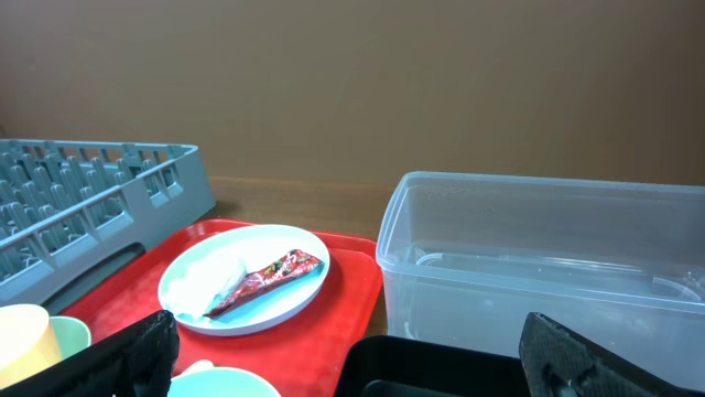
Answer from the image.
**Compute the lateral displacement of the plate @ <253, 246> from the center of the fingertips. (Unit: mm) Reply in plain English.**
126 mm to the left, approximately.

**Determine the left-right offset of the yellow cup from the fingertips. (Unit: mm) Reply in plain English.**
It's 200 mm to the left.

**What's the approach-axis offset to the plate @ <253, 246> from the fingertips? (Unit: mm) Reply in plain English.**
About 322 mm, forward only.

**how far in front of the tool tip is the yellow cup, along the approach
(Unit: mm) Reply in plain English.**
About 89 mm along the axis.

